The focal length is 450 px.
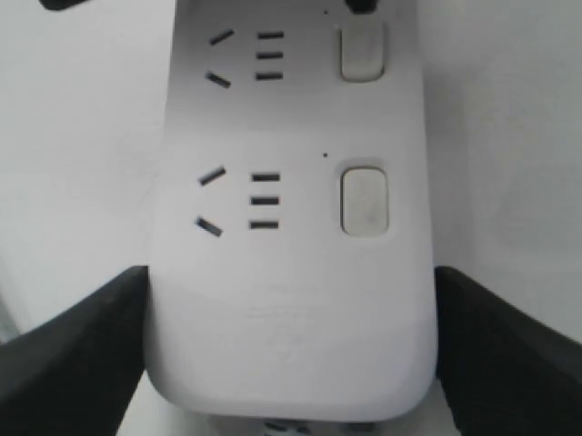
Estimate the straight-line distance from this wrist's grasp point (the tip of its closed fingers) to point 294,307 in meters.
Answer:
0.013

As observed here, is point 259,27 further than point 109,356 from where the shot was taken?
Yes

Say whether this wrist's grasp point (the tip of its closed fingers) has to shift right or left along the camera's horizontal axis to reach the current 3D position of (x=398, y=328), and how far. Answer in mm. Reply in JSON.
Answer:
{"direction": "right", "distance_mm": 24}

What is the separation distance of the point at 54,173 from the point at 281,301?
104 millimetres

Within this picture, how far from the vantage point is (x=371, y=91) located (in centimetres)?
12.0

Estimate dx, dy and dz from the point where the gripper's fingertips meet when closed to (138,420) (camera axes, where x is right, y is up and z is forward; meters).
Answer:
(-0.047, -0.035, 0.016)

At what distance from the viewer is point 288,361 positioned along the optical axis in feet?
0.346

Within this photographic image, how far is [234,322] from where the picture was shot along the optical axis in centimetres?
10.9

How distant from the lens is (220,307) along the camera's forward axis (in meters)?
0.110

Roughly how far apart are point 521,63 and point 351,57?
0.203 ft

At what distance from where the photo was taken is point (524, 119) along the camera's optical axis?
0.141 metres

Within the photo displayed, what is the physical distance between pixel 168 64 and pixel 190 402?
116mm

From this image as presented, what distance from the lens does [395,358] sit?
0.103m

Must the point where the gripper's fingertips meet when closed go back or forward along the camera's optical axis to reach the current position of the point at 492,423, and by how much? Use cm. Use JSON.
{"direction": "back", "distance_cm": 3.0}

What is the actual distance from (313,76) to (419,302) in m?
0.065

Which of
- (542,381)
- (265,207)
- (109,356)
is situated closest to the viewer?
(542,381)

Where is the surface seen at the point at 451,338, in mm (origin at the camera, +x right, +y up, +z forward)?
(38, -33, 106)

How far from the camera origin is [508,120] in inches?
5.56

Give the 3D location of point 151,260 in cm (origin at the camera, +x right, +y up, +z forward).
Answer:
(-3.5, -1.6, 11.5)

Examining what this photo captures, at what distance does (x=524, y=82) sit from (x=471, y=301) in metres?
0.082

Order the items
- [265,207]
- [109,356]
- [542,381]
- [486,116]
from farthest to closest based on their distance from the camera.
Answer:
[486,116], [265,207], [109,356], [542,381]

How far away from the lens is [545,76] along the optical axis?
0.468ft

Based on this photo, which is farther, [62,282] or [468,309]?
[62,282]

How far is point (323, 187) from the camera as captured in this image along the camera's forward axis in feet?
0.376

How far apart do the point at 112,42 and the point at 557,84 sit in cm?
15.6

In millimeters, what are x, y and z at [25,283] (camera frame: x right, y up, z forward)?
(-89, -29, 153)
